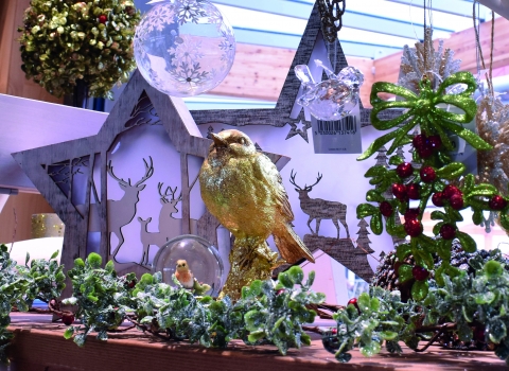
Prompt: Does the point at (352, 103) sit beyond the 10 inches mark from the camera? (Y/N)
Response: Y.

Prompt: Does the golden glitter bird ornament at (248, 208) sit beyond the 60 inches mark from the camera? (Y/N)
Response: N.

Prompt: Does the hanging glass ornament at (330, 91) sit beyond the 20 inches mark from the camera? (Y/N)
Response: Y.

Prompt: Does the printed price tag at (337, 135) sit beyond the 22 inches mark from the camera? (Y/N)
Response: Y.

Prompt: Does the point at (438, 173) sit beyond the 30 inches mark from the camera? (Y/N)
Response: N.

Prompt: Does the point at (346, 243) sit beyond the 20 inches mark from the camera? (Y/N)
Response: Y.

